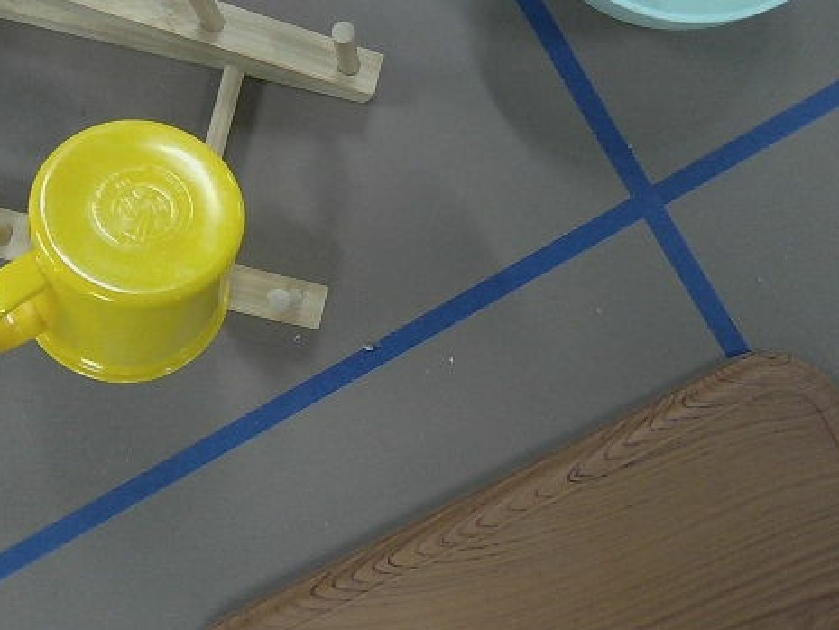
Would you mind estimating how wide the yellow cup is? 6.1 cm
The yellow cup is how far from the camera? 25.0 cm
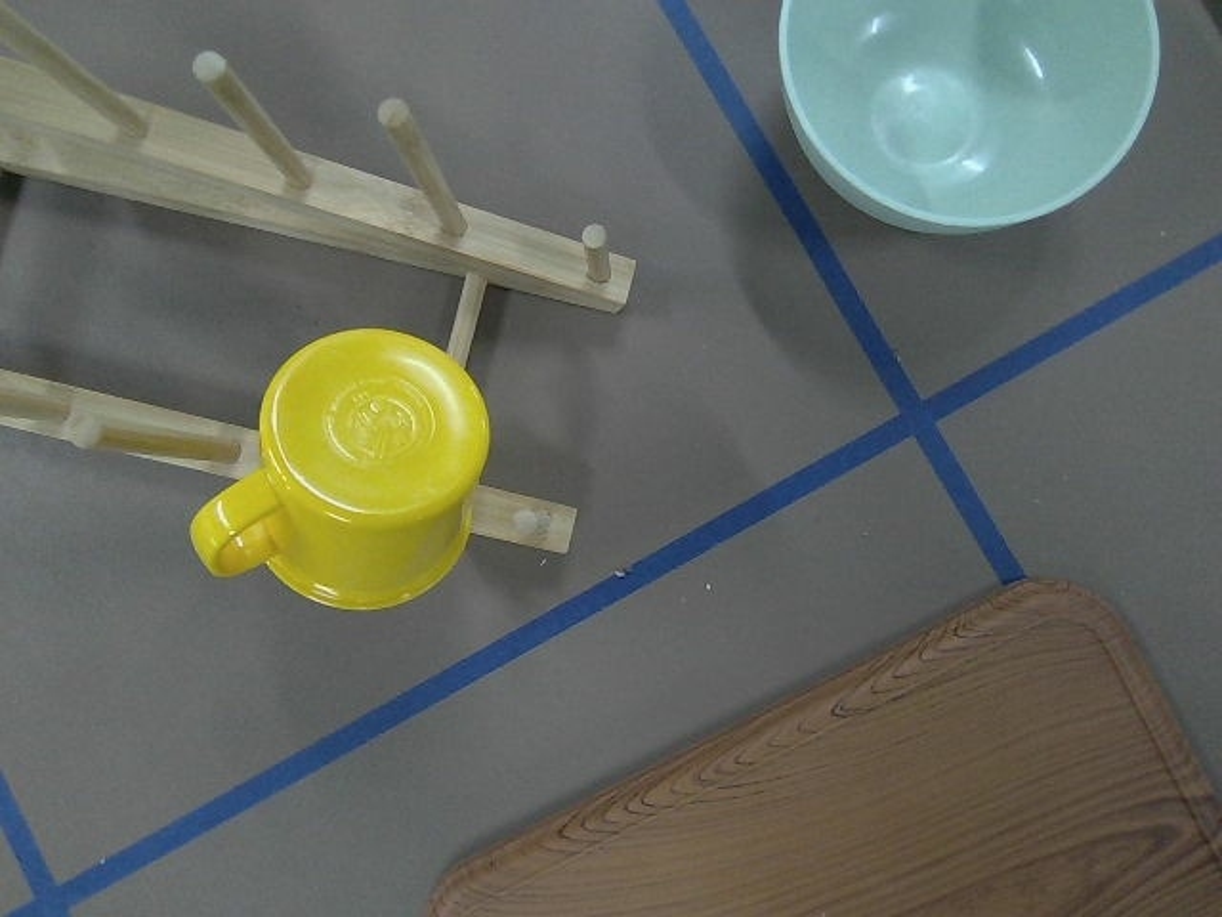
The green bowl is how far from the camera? 36.1 cm
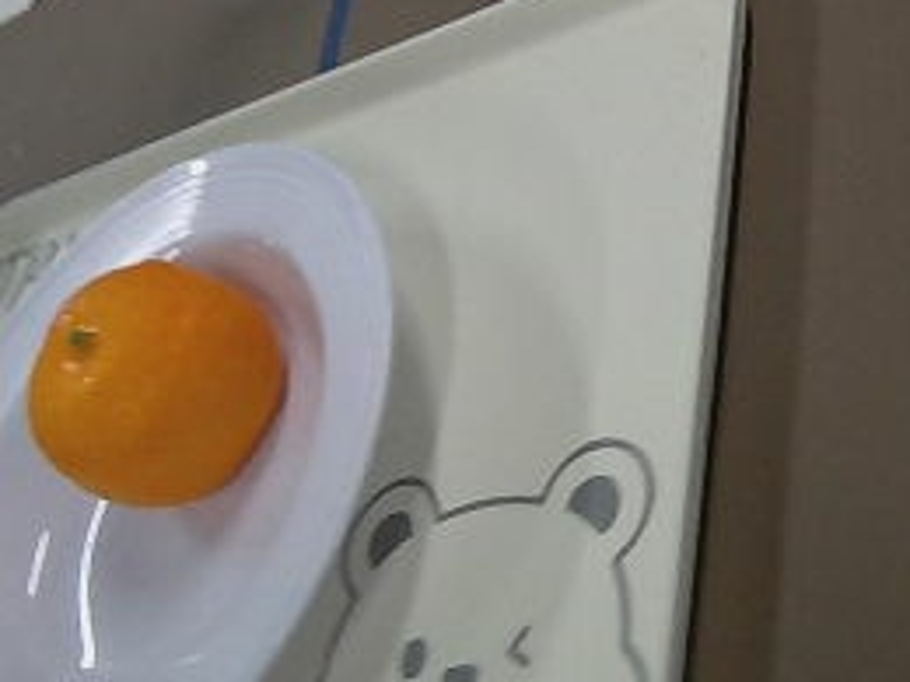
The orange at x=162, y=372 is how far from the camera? 47.6 cm
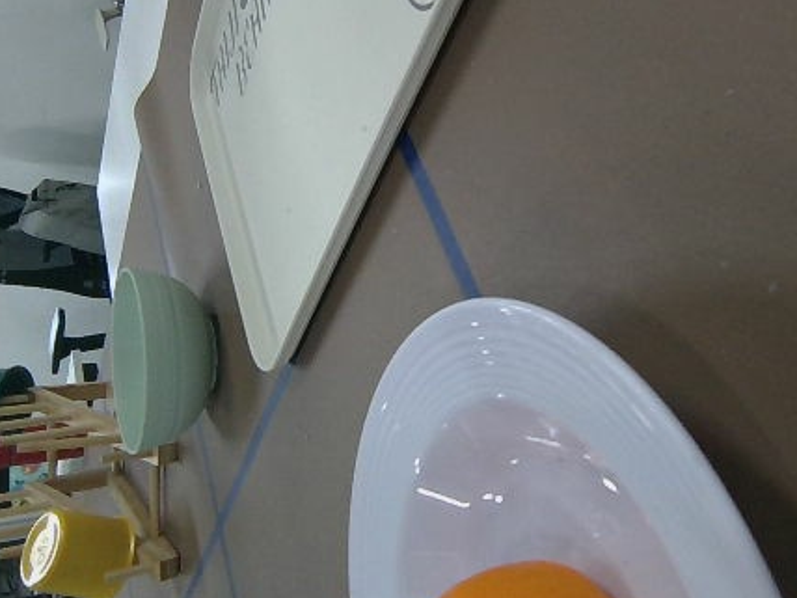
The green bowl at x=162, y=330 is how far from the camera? 58.6 cm
